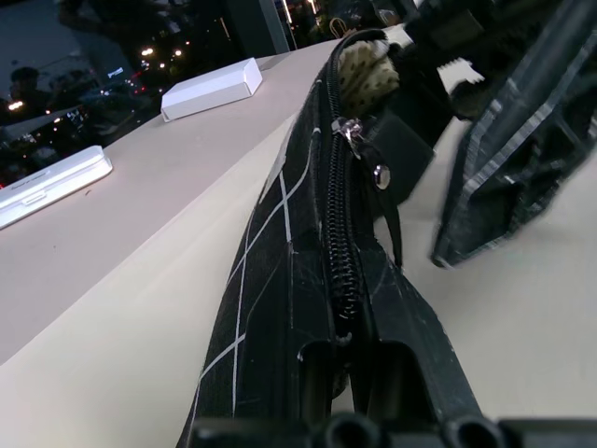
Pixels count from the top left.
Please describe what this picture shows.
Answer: A black zippered item patterned with white lines stands on a pale surface in front of a gripper, with spotted fabric showing at its top, white boxes to the left and a dark window reflecting lights behind.
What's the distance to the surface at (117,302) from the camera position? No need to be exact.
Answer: around 25 centimeters
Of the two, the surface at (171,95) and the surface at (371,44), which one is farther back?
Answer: the surface at (171,95)
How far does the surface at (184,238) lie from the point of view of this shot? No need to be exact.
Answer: around 29 centimeters
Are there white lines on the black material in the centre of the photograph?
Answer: Yes, thin white lines cross the black material.
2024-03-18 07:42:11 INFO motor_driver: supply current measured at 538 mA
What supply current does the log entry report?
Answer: 538 mA
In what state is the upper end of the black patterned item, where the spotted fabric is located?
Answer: Partly open
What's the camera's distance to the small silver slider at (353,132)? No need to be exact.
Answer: around 10 centimeters
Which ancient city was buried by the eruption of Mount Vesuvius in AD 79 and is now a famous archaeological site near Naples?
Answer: The city was Pompeii.
